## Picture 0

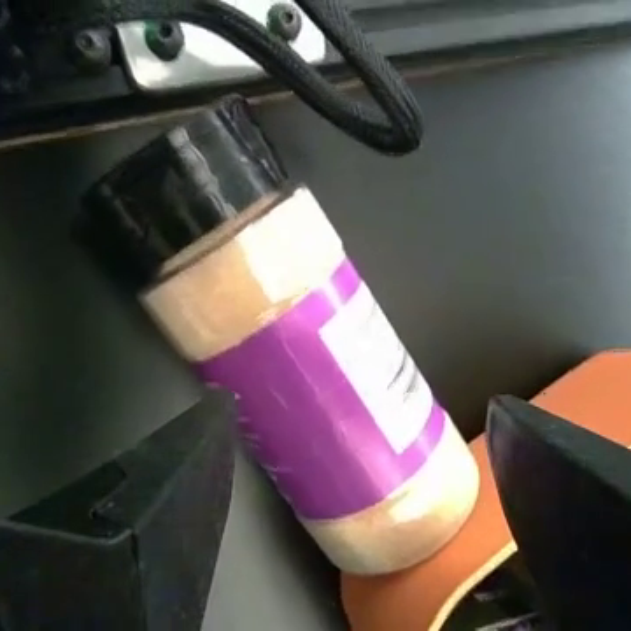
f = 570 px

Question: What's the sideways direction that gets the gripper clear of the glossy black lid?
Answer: right

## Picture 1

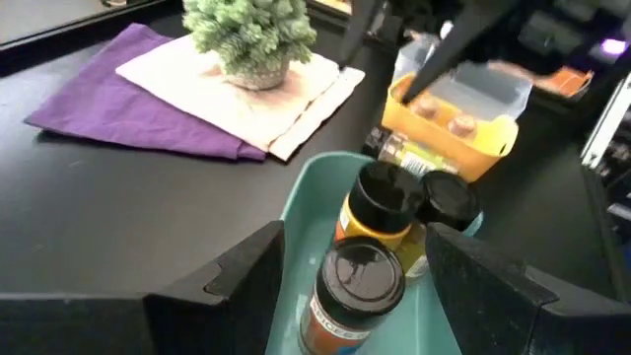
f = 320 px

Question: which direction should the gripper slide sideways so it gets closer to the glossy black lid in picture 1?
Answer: right

